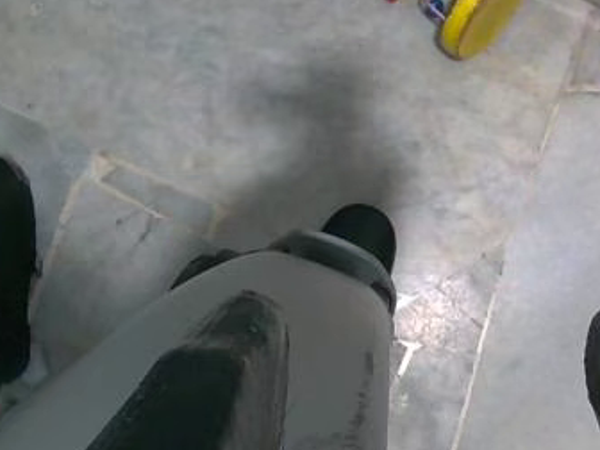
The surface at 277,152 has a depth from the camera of 63.9 cm.
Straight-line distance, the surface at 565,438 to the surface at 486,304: 13.9 cm.
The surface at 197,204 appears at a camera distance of 64.7 cm.
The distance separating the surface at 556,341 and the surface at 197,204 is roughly 33.5 cm.
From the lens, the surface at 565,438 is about 61.3 cm away.
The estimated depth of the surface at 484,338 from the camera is 62.0 cm.
